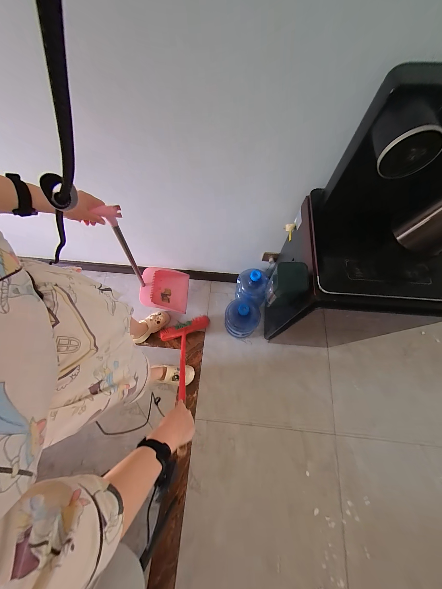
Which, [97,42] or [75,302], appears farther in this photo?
[75,302]

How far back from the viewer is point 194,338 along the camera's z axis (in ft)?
4.410

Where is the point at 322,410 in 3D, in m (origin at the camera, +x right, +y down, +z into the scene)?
(0.602, 0.689, 1.203)

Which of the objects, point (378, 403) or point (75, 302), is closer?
point (75, 302)

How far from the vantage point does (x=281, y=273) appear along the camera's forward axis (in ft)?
2.015

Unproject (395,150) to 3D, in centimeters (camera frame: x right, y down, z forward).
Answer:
(32.6, -27.1, 37.9)

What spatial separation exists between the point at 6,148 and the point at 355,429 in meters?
1.742

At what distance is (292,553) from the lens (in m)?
0.962

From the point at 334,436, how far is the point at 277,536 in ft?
1.805

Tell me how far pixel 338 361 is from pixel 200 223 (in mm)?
1203

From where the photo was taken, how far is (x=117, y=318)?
1.604 ft

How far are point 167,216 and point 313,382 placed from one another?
49.12 inches

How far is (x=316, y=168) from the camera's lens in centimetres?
60.9

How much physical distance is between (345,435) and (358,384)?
30.7 cm

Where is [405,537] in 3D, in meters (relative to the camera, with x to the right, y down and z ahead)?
(0.999, 1.318, 1.096)

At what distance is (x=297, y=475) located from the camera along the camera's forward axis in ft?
3.471

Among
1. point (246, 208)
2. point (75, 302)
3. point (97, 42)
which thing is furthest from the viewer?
point (246, 208)

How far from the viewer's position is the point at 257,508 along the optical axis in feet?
3.342

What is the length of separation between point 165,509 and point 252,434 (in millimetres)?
566

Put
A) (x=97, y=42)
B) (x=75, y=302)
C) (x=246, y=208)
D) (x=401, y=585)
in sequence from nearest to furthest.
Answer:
(x=97, y=42)
(x=75, y=302)
(x=246, y=208)
(x=401, y=585)

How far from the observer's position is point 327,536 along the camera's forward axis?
0.986 meters

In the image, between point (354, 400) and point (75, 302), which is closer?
point (75, 302)

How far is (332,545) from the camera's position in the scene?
38.42 inches
